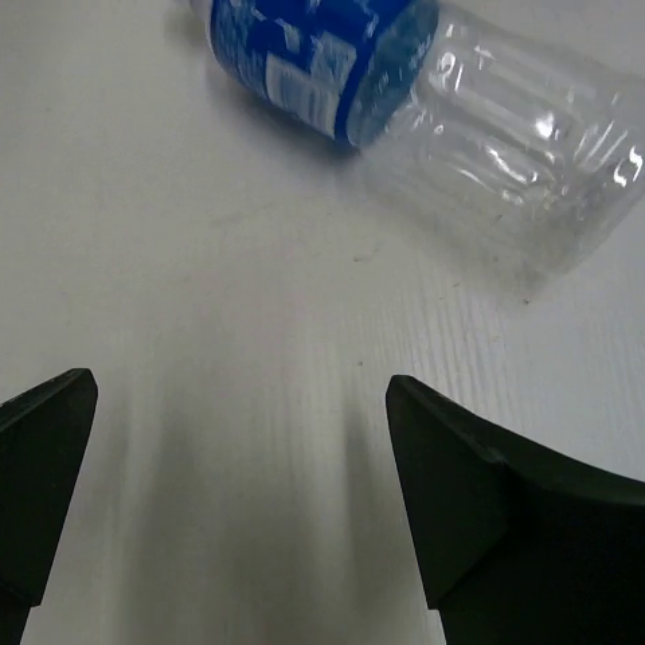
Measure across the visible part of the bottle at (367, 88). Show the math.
Real size ~ 17.9 cm
Endpoints: (207, 26), (641, 194)
Size in the image = sqrt((641 - 207)**2 + (194 - 26)**2) = 465 px
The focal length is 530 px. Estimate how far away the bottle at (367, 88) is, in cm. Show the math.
Depth = focal length * real size / size in the image = 530 * 17.9 / 465 = 20.4 cm
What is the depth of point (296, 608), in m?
0.18
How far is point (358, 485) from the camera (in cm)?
19.0
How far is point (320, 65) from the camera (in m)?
0.18
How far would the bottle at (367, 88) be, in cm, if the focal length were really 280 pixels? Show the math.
Depth = focal length * real size / size in the image = 280 * 17.9 / 465 = 10.8 cm
